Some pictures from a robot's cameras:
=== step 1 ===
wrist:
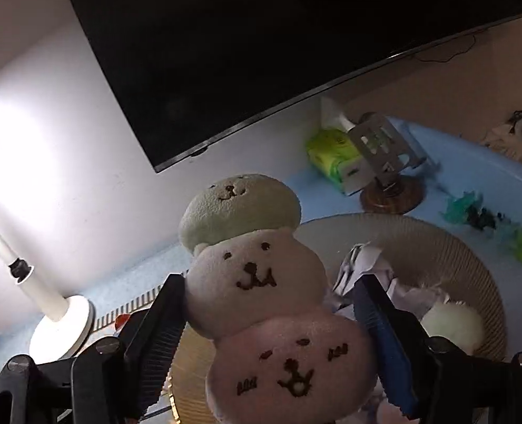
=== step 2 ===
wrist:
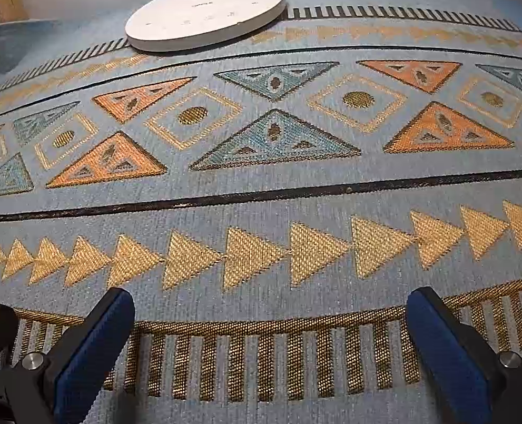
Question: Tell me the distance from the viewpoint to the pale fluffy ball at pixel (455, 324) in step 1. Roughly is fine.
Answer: 0.19 m, roughly.

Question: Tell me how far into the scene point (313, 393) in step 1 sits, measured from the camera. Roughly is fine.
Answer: Roughly 0.08 m from the viewpoint.

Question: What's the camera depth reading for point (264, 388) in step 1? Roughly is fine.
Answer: I'd say 0.08 m.

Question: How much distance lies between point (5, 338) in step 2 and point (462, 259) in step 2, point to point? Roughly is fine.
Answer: Straight line: 0.20 m.

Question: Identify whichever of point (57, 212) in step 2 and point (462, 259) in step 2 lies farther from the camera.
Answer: Point (57, 212) in step 2, it's more distant.

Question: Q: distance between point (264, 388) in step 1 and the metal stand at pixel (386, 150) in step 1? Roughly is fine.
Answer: Around 0.36 m.

